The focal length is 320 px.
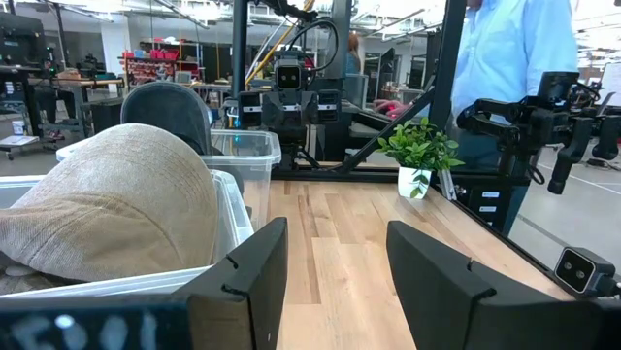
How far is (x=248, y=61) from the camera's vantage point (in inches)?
41.64

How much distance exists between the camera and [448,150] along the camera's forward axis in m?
0.67

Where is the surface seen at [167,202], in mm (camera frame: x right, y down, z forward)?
(-108, 18, 232)

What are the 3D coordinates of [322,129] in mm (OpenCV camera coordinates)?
(30, -153, 1001)

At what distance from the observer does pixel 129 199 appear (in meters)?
0.21

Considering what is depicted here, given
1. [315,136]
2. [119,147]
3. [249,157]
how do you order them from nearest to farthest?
[119,147] < [249,157] < [315,136]

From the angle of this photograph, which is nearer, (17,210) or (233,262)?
(233,262)

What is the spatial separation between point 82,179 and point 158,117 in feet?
0.62

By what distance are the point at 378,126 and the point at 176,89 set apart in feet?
2.52

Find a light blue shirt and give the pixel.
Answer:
[505,49]

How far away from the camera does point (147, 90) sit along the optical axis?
0.38m

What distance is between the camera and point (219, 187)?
318 millimetres

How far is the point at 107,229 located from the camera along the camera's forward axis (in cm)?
18.6

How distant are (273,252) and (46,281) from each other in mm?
176

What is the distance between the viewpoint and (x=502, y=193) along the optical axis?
0.80 metres

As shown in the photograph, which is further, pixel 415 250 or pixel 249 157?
pixel 249 157

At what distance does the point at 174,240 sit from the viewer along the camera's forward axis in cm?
22.4

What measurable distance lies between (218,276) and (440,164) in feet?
2.13
